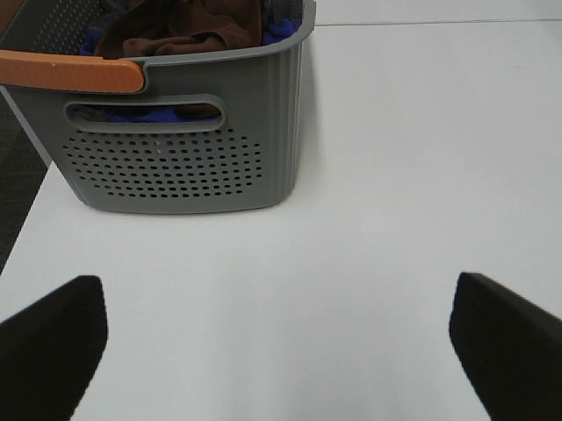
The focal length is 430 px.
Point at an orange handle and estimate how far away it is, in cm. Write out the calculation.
Location: (69, 71)
Endpoints: (70, 90), (73, 55)
Size in the image = sqrt((73 - 70)**2 + (90 - 55)**2) = 35 px
Physical size ~ 2.5 cm
Distance = focal length * physical size / size in the image = 430 * 2.5 / 35 = 30.7 cm
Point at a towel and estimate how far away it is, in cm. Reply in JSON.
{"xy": [180, 31], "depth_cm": 46.4}
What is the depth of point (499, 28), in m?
0.678
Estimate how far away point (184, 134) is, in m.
0.354
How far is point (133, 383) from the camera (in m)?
0.346
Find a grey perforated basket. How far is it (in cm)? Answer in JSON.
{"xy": [189, 167], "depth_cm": 39.3}
